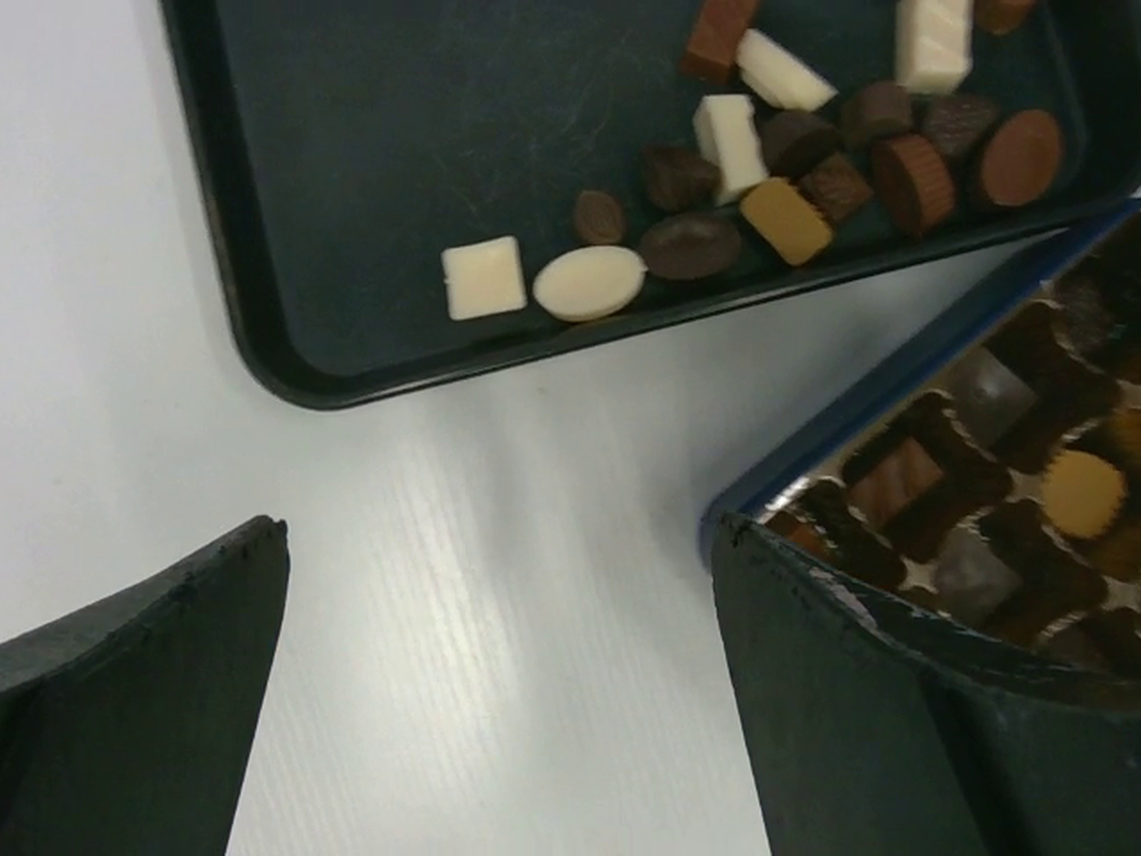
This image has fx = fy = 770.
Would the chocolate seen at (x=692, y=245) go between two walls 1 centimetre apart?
no
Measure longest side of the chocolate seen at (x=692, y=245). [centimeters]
4
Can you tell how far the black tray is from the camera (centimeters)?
31
